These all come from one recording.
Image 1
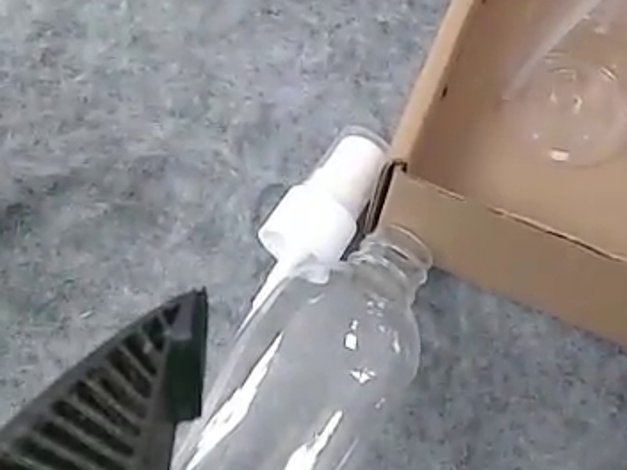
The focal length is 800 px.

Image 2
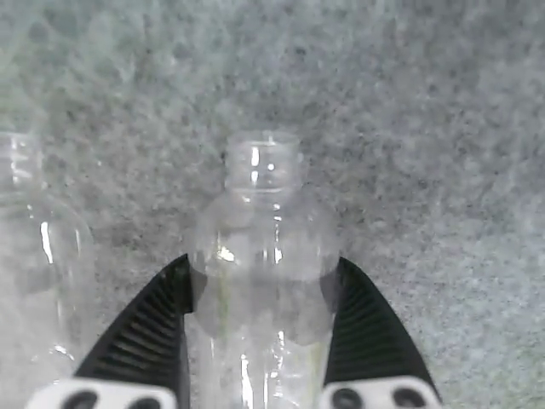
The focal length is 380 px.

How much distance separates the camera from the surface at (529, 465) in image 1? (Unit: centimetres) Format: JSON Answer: {"value_cm": 21.1}
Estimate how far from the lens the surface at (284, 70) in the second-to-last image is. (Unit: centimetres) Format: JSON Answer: {"value_cm": 25.3}
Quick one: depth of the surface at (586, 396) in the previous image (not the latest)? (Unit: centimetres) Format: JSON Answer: {"value_cm": 21.8}
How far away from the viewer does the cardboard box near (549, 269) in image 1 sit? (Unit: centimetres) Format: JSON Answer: {"value_cm": 19.8}
